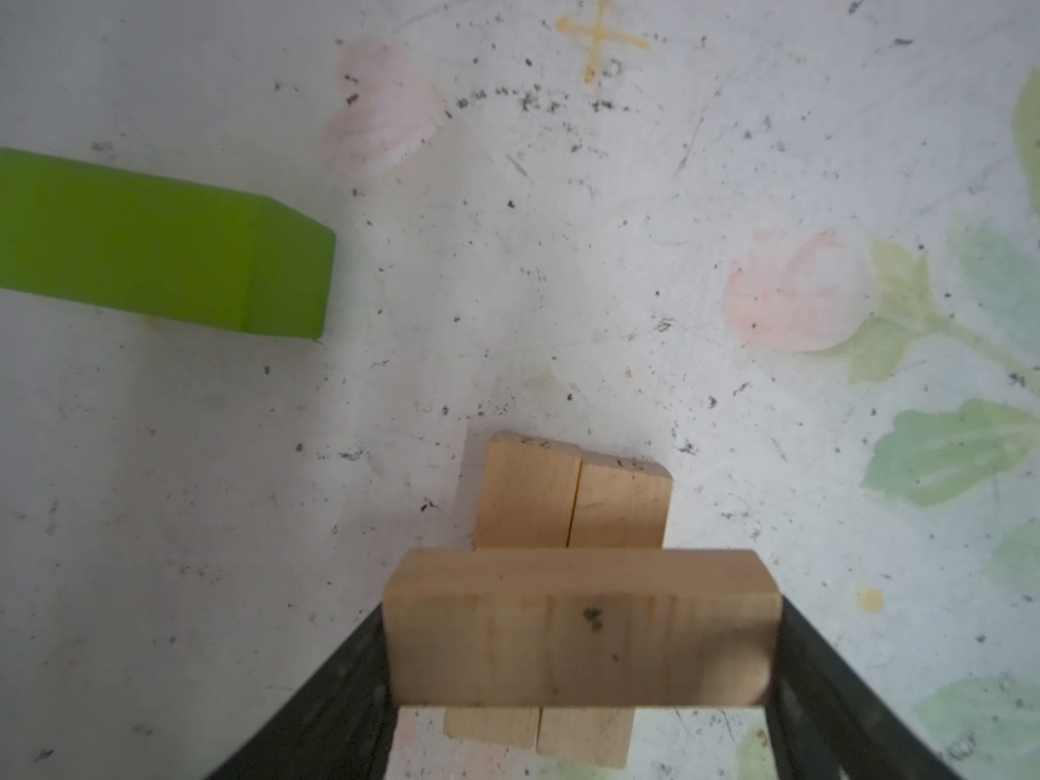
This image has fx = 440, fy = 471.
* **longest extent of the plain tan oblong wooden bar at (509, 626):** 7.4 cm
* **the lime-green bar at (93, 234) distance from viewpoint:** 9.6 cm
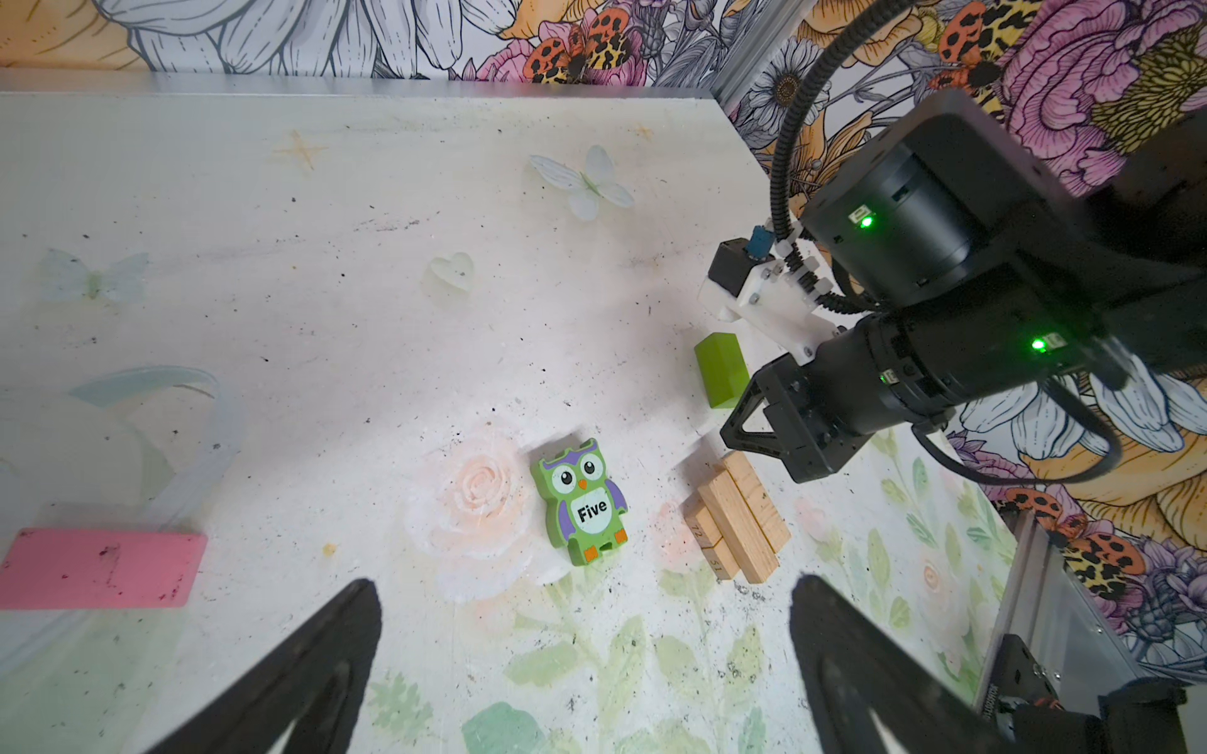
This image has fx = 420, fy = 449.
* **the lime-green block at (718, 352) distance from viewpoint:** 38.9 cm
